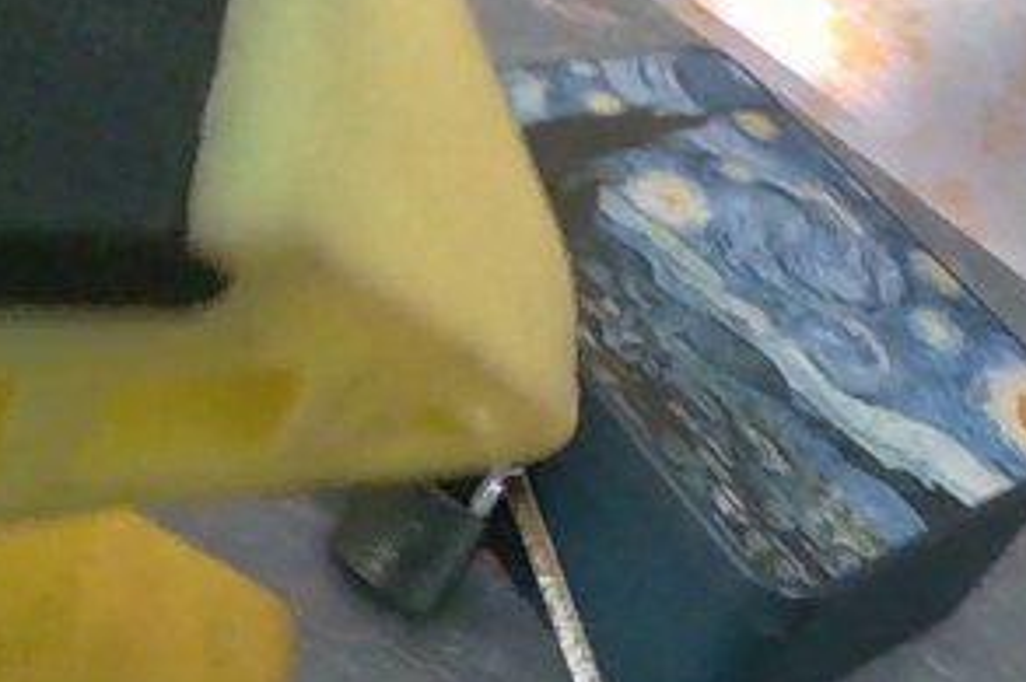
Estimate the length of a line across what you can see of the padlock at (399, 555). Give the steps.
Actual span ≈ 3.6 cm
Endpoints: (335, 563), (481, 545)
Span in the image = √((481 − 335)² + (563 − 545)²) = 147 px
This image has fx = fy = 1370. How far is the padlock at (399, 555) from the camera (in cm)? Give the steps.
Depth = focal length × actual span / span in the image = 1370 × 3.6 / 147 = 33.6 cm
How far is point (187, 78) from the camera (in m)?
0.056
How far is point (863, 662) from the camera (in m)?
0.365
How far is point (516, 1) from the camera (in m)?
0.543
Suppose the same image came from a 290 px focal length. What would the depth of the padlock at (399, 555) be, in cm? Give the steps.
Depth = focal length × actual span / span in the image = 290 × 3.6 / 147 = 7.1 cm
